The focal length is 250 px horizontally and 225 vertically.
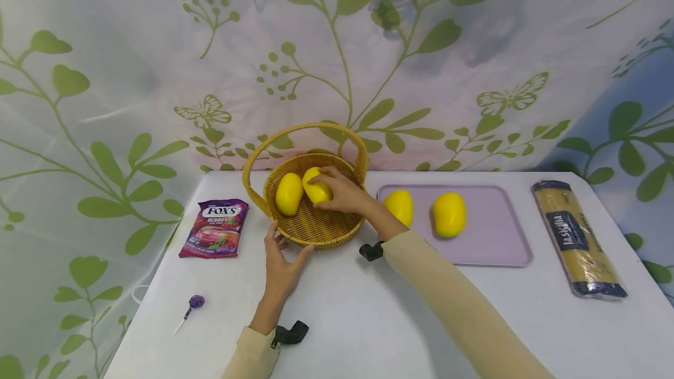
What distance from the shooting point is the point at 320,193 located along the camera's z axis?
0.550 m

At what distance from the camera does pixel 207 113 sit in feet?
1.731

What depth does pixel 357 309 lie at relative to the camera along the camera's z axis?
1.585 feet

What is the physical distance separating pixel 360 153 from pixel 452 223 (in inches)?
10.06

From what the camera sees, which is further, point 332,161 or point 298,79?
point 332,161

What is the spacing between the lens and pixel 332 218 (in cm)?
59.8

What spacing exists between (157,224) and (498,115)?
794 millimetres

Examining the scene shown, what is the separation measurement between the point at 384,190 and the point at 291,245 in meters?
0.274

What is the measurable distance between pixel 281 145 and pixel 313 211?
0.650ft

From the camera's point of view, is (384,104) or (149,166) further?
(149,166)

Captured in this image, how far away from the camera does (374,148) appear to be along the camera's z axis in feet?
2.022

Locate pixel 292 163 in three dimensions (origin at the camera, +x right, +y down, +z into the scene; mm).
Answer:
(-115, -74, 645)

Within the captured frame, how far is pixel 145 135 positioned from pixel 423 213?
0.653 meters

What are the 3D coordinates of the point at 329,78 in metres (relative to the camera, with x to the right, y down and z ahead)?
(-0.014, -0.224, 0.456)

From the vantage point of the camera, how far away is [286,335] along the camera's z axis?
433 mm

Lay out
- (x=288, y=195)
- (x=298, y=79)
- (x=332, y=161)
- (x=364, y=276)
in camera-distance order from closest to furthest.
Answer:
(x=298, y=79), (x=364, y=276), (x=288, y=195), (x=332, y=161)

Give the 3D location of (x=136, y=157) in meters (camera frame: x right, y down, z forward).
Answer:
(-0.449, -0.080, 0.552)

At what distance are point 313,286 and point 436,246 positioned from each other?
10.62 inches

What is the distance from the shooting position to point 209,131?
57.8 cm

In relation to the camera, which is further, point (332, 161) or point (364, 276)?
point (332, 161)

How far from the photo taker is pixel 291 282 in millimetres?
483

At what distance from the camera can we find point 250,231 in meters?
0.599

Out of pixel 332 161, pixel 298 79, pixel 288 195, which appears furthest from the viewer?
pixel 332 161
